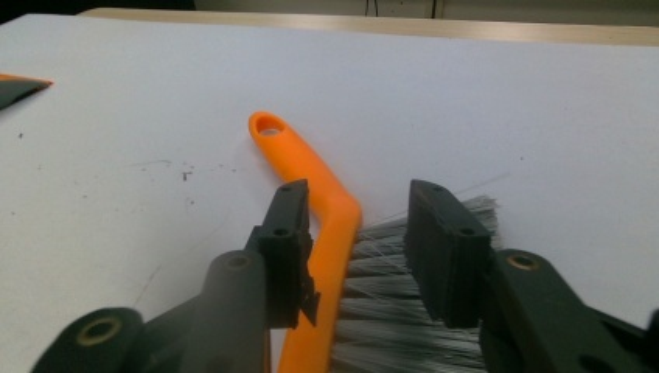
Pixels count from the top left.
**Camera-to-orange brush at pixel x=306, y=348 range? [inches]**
Approximately 4.4 inches.

